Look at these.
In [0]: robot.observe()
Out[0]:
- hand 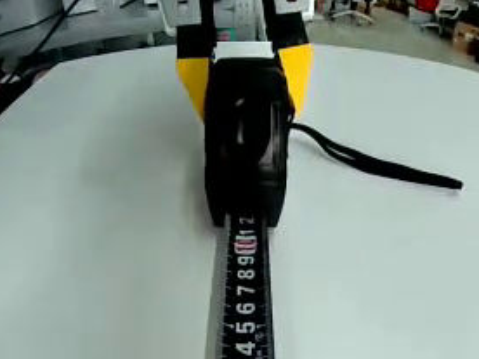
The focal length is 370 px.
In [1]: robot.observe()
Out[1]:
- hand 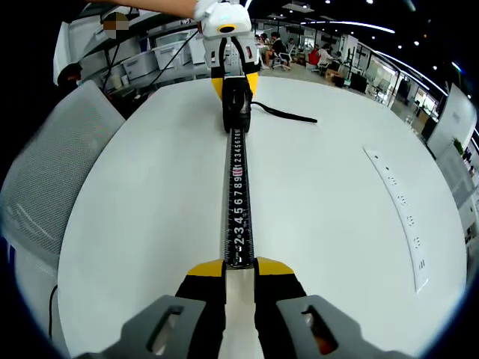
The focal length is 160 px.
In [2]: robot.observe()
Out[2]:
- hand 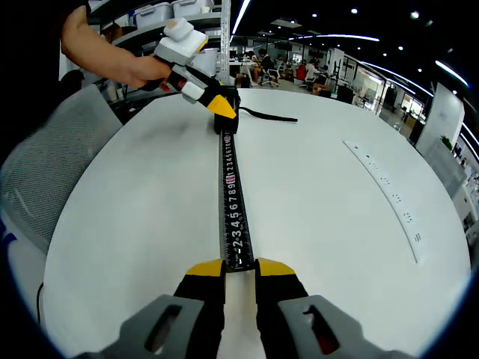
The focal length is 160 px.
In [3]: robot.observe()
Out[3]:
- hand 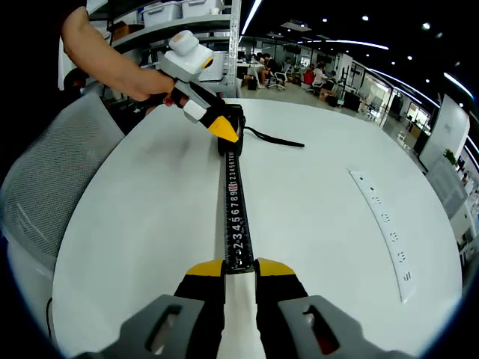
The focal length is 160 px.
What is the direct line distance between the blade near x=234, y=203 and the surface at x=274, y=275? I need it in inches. ~3.8 inches
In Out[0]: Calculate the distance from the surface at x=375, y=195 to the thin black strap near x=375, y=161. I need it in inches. About 1.3 inches.
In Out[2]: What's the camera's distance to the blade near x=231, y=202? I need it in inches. The blade near x=231, y=202 sits about 6.4 inches away.
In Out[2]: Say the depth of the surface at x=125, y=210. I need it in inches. I'd say 6.2 inches.
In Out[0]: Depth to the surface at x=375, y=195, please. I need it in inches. Roughly 9.5 inches.
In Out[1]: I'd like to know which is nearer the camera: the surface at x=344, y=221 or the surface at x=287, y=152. The surface at x=344, y=221 is closer.
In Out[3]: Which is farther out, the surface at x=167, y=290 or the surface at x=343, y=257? The surface at x=343, y=257, I'd say.
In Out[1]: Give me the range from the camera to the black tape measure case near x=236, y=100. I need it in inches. It's 8.2 inches away.
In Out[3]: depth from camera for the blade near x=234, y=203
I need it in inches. That's 6.5 inches.
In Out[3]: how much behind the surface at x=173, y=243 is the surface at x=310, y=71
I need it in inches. That's about 136.9 inches.
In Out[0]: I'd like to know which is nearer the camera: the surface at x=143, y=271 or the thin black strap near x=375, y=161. That's the surface at x=143, y=271.
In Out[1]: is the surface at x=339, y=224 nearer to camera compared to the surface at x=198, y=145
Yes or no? yes
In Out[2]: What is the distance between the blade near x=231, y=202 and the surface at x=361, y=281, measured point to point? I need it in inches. Roughly 6.6 inches.
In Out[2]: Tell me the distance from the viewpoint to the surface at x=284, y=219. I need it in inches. I'd say 6.3 inches.
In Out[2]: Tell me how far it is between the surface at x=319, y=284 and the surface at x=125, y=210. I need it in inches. approx 9.0 inches
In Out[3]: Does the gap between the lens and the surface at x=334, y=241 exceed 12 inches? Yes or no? no
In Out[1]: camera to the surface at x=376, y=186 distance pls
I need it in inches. I'd estimate 7.6 inches.
